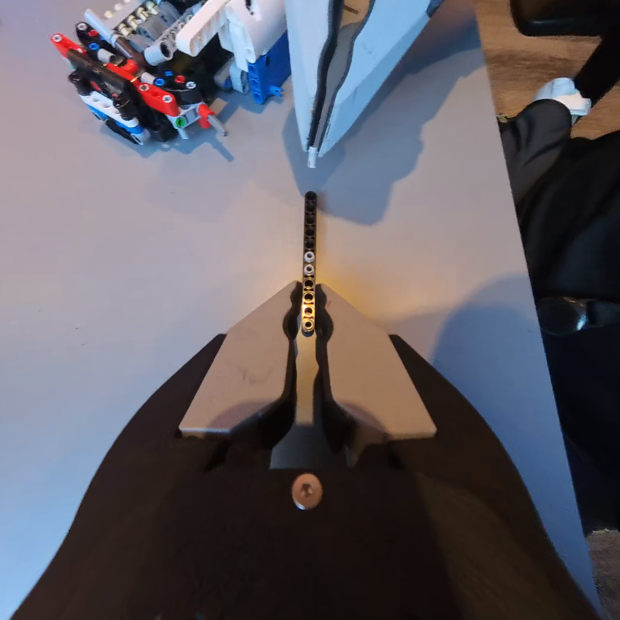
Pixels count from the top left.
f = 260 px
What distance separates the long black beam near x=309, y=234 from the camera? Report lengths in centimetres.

Roughly 15.8 centimetres

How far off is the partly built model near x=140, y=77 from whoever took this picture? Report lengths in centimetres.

Roughly 15.1 centimetres

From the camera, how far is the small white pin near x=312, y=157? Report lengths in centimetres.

Roughly 14.1 centimetres

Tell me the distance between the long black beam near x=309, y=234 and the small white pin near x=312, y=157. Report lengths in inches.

Roughly 1.6 inches

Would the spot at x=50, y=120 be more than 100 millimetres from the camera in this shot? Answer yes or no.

Yes

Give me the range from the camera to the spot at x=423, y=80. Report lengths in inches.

Roughly 7.7 inches

